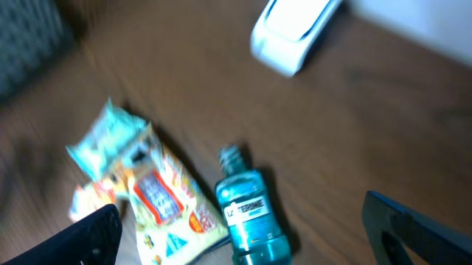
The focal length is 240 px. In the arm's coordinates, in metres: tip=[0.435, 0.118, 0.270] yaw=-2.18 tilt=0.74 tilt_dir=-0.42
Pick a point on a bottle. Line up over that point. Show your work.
Bottle: at (251, 216)
Going straight down, the gripper lands at: (264, 208)
Offset right in the image ≈ -0.018 m
Offset up in the image ≈ -0.010 m
Image right, in the arm's axes = (cos(yaw), sin(yaw)) = (cos(-2.18), sin(-2.18)) = (-0.572, -0.820)
Image up, in the arm's axes = (-sin(yaw), cos(yaw)) = (0.820, -0.572)
Move = offset right × image right + offset up × image up = -0.018 × (-0.572, -0.820) + (-0.010) × (0.820, -0.572) = (0.002, 0.020) m
Target = tip + move = (0.435, 0.118) + (0.002, 0.020) = (0.437, 0.138) m
Length of the move = √(0.002² + 0.020²) = 0.02010 m
Lined up before moving (within 0.02 m)? 0.02010 ≥ 0.02, so no
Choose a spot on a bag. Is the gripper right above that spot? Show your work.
Bag: at (166, 206)
Going straight down, the gripper lands at: (264, 208)
Offset right in the image ≈ -0.142 m
Offset up in the image ≈ 0.001 m
Image right, in the arm's axes = (cos(yaw), sin(yaw)) = (cos(-2.18), sin(-2.18)) = (-0.572, -0.820)
Image up, in the arm's axes = (-sin(yaw), cos(yaw)) = (0.820, -0.572)
Move = offset right × image right + offset up × image up = -0.142 × (-0.572, -0.820) + 0.001 × (0.820, -0.572) = (0.082, 0.116) m
Target = tip + move = (0.435, 0.118) + (0.082, 0.116) = (0.517, 0.234) m
Length of the move = √(0.082² + 0.116²) = 0.142 m
Lined up (within 0.02 m)? 0.142 ≥ 0.02, so no
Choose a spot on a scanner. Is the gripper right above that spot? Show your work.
Scanner: at (296, 26)
Going straight down, the gripper lands at: (264, 208)
Offset right in the image ≈ 0.054 m
Offset up in the image ≈ 0.247 m
Image right, in the arm's axes = (cos(yaw), sin(yaw)) = (cos(-2.18), sin(-2.18)) = (-0.572, -0.820)
Image up, in the arm's axes = (-sin(yaw), cos(yaw)) = (0.820, -0.572)
Move = offset right × image right + offset up × image up = 0.054 × (-0.572, -0.820) + 0.247 × (0.820, -0.572) = (0.172, -0.186) m
Target = tip + move = (0.435, 0.118) + (0.172, -0.186) = (0.607, -0.068) m
Length of the move = √(0.172² + (-0.186)²) = 0.253 m
Lined up (within 0.02 m)? 0.253 ≥ 0.02, so no
